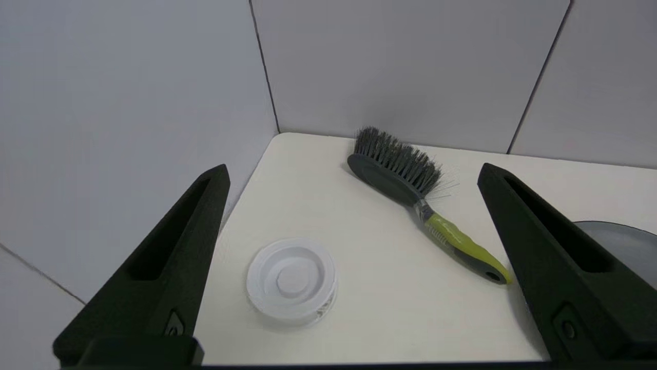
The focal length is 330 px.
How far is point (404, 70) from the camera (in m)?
0.496
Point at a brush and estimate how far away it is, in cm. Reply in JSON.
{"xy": [395, 168], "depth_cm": 48.2}
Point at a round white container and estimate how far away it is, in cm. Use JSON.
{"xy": [290, 276], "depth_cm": 40.1}
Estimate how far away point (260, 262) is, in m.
0.401
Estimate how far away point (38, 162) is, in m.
0.236
